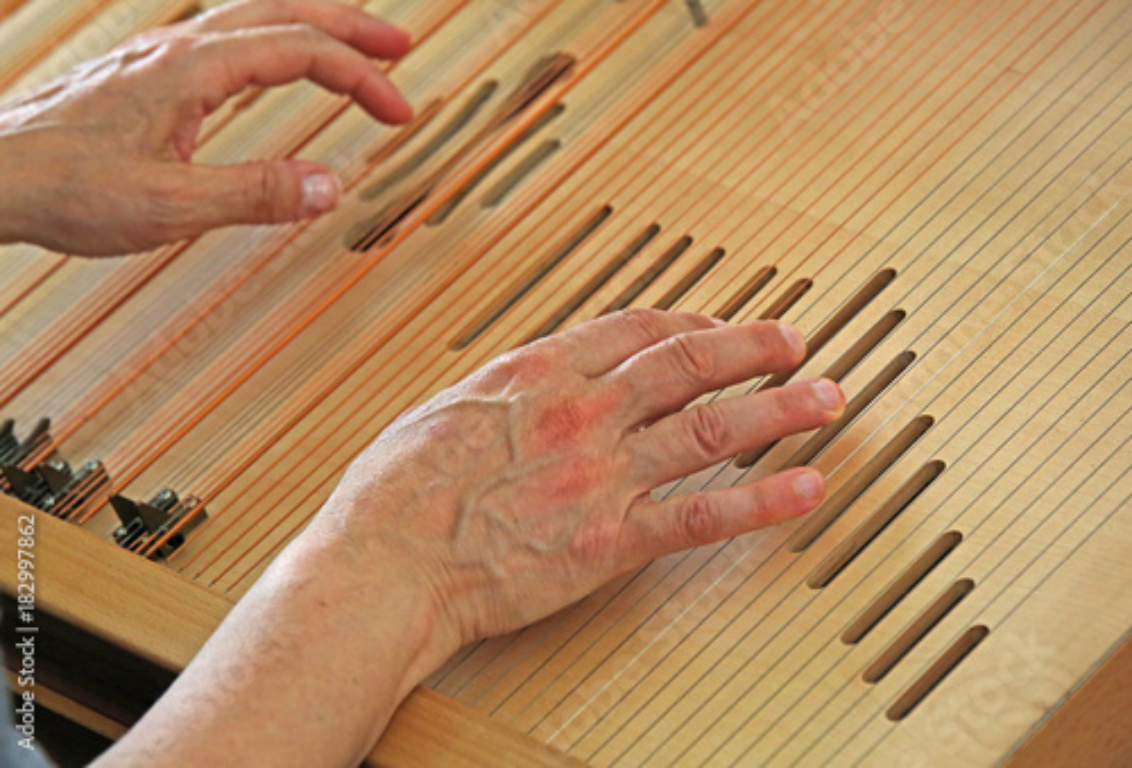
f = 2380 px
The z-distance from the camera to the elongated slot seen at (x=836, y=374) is 74.5 cm.
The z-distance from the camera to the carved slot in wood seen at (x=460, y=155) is 87.4 cm.
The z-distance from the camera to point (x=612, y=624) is 71.0 cm.
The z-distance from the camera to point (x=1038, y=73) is 81.2 cm.
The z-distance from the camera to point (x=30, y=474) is 80.8 cm.
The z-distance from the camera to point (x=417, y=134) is 89.0 cm.
